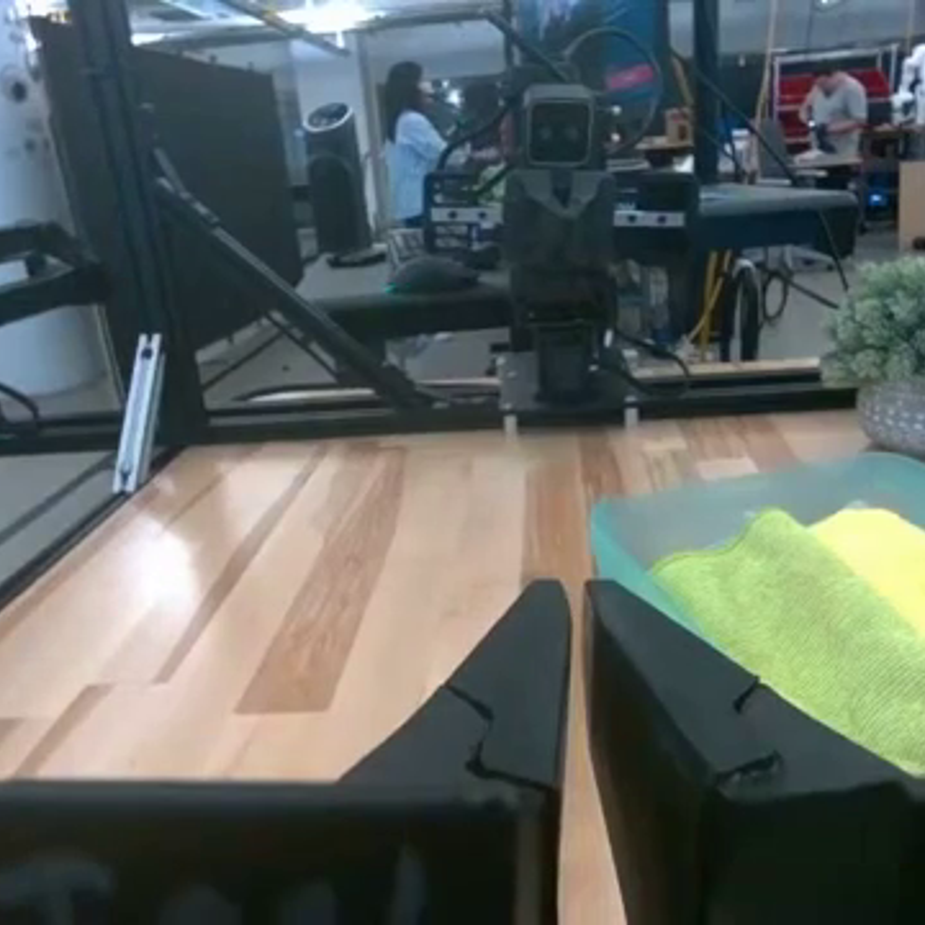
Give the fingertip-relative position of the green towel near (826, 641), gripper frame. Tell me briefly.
11.5 cm to the right, 11.6 cm down and 17.6 cm forward, relative to the hand.
